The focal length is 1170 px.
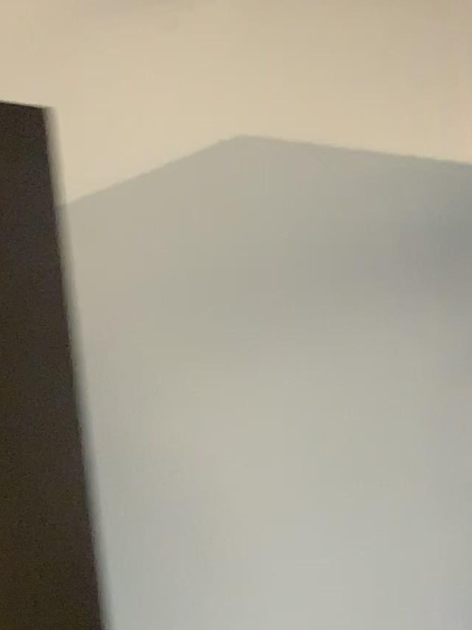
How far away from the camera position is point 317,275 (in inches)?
88.5

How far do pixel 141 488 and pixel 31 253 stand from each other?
0.86m

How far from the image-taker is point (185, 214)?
2.05m

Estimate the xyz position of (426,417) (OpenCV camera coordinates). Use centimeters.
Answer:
(40, 21, 243)

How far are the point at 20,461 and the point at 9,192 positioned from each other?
249mm

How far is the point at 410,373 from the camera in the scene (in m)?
2.41

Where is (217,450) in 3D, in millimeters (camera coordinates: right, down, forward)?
(-31, 235, 2013)

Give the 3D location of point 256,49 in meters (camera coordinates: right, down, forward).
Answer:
(0.04, -0.48, 2.22)

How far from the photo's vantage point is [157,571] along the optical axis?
188 cm

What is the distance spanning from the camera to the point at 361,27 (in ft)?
7.81

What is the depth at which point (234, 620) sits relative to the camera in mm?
1980

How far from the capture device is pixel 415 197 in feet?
8.12

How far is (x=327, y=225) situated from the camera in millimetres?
2286

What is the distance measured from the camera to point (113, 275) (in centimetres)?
191
